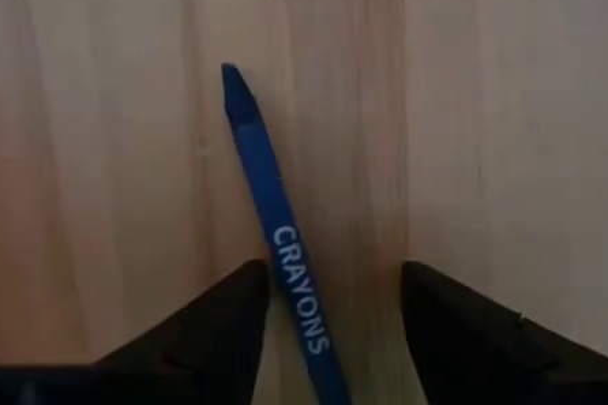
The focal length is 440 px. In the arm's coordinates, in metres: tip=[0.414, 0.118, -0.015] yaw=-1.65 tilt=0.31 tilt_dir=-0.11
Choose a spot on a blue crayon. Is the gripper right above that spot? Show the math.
Blue crayon: at (276, 237)
Going straight down, the gripper lands at: (340, 285)
Gap right in the image ≈ -0.015 m
Gap up in the image ≈ 0.013 m
Image right, in the arm's axes = (cos(yaw), sin(yaw)) = (cos(-1.65), sin(-1.65)) = (-0.079, -0.997)
Image up, in the arm's axes = (-sin(yaw), cos(yaw)) = (0.997, -0.079)
Move = gap right × image right + gap up × image up = -0.015 × (-0.079, -0.997) + 0.013 × (0.997, -0.079) = (0.014, 0.014) m
New position = tip + move = (0.414, 0.118) + (0.014, 0.014) = (0.428, 0.132) m
Length of the move = √(0.014² + 0.014²) = 0.01980 m
Lined up (within 0.02 m)? 0.01980 < 0.02, so yes
